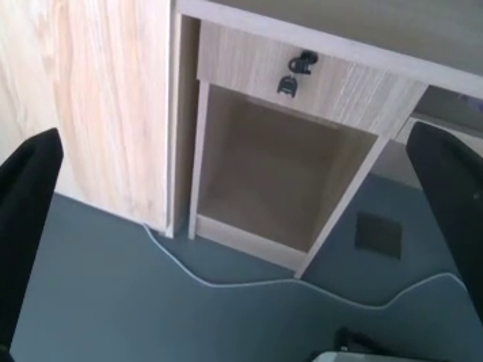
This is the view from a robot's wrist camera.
wondering how long the locked drawer near <314, 83> is
(Unit: centimeters) -> 27.3 cm
Could you estimate how far the locked drawer near <314, 83> is from the camera (centimeters)? -> 56.5 cm
